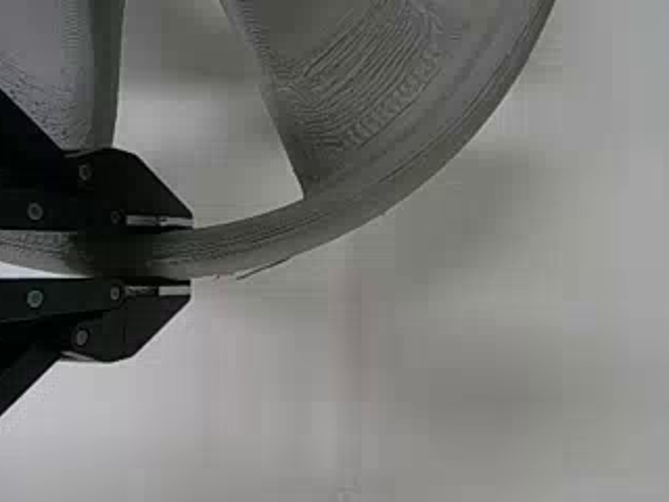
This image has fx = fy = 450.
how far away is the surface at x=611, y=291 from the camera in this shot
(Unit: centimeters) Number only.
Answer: 28.5
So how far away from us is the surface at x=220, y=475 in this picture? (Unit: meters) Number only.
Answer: 0.266
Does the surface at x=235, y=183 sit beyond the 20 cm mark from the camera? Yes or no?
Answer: yes
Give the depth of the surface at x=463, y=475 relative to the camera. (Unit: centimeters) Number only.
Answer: 27.2
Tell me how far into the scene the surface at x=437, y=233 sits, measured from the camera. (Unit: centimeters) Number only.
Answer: 28.4
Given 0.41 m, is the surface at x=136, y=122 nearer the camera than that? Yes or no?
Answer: yes
